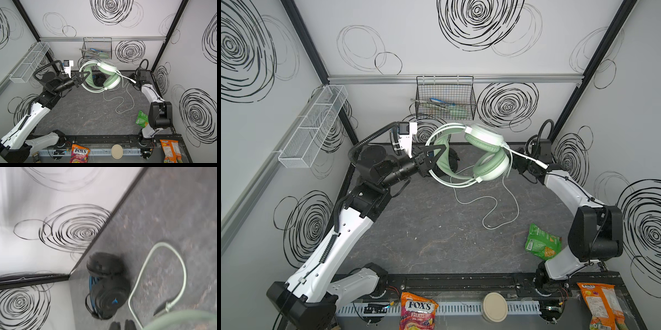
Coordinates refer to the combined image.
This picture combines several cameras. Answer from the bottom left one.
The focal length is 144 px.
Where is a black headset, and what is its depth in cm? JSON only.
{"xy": [110, 294], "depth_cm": 34.6}
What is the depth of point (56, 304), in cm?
82.4
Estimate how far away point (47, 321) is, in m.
0.77
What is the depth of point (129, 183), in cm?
42.6
